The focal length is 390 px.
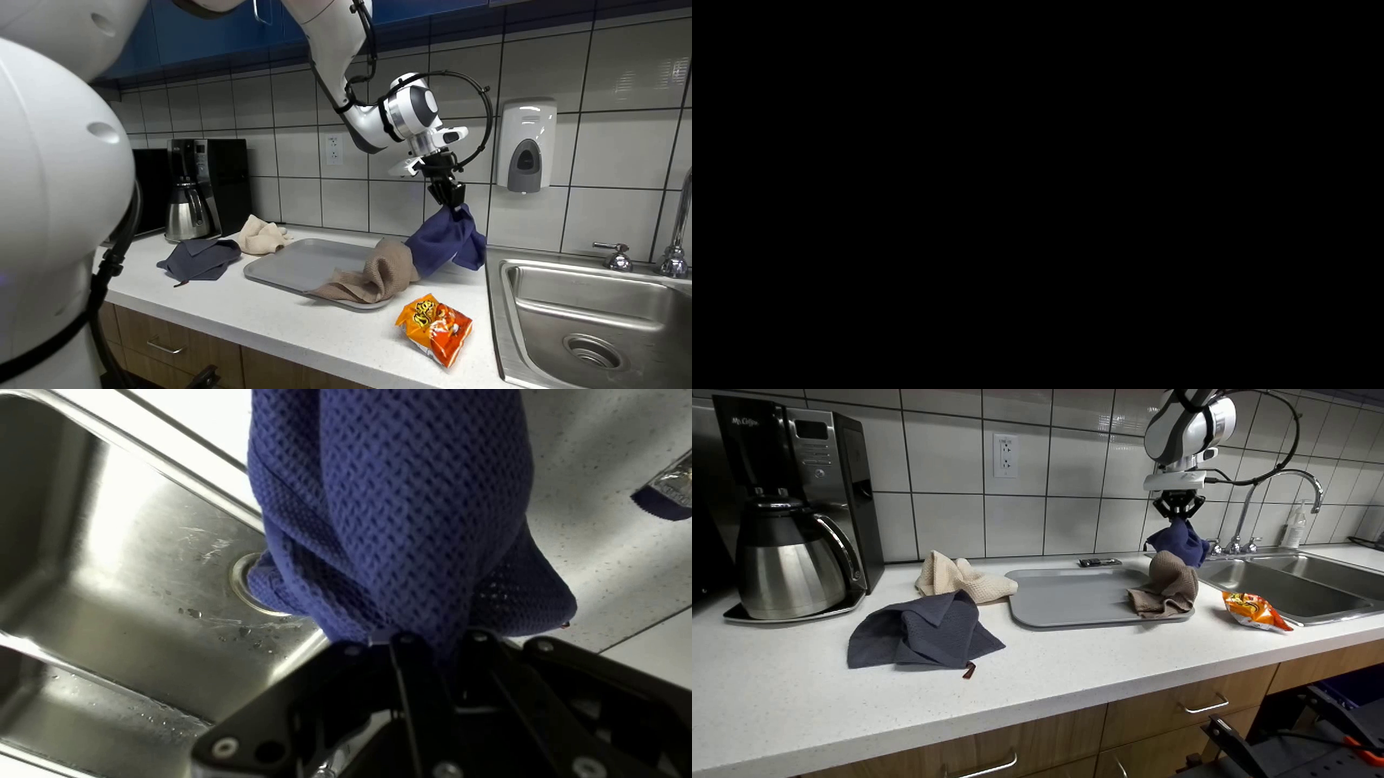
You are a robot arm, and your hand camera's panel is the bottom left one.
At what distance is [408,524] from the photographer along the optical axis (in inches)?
4.91

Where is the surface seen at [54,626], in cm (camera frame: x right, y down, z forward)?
(-39.3, 6.4, 52.5)

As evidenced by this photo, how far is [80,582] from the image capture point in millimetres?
569

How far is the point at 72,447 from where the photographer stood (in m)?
0.417

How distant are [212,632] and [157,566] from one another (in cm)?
13.5

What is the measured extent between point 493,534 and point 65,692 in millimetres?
938

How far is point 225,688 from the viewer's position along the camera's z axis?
0.619 meters

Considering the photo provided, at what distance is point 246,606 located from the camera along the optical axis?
58.5 cm

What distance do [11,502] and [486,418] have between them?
0.480 meters

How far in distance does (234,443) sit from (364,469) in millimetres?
191

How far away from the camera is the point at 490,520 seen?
0.430 feet

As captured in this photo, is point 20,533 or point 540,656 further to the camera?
point 20,533

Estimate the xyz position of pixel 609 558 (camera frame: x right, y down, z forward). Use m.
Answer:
(0.203, -0.016, 0.307)

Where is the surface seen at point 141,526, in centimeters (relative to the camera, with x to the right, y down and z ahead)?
(-26.6, -6.7, 50.4)

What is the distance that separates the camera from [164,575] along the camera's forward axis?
55.9cm

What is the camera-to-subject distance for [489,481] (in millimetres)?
128

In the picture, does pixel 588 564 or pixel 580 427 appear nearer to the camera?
pixel 580 427

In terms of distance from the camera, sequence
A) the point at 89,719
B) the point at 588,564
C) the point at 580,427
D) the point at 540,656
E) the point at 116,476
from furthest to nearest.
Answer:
the point at 89,719
the point at 116,476
the point at 588,564
the point at 580,427
the point at 540,656

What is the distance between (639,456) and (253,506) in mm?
275

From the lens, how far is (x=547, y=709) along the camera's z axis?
3.37 inches

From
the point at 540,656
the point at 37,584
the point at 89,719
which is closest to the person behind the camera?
the point at 540,656

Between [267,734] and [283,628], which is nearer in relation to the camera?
[267,734]

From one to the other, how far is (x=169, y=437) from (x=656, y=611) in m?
0.416
